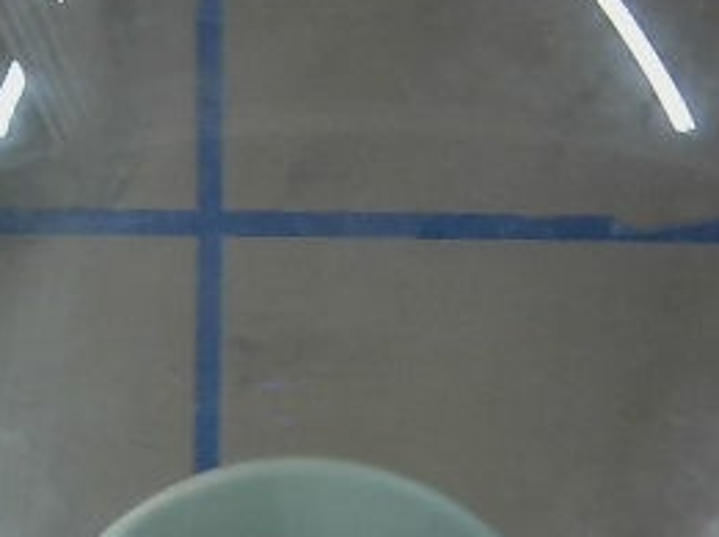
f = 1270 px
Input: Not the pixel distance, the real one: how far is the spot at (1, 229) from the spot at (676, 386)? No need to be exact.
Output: 26 cm
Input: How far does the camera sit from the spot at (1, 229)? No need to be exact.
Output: 45 cm
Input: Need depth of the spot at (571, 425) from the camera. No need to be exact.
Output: 51 cm
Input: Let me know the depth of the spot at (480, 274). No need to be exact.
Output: 49 cm
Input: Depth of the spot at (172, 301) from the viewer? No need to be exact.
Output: 47 cm
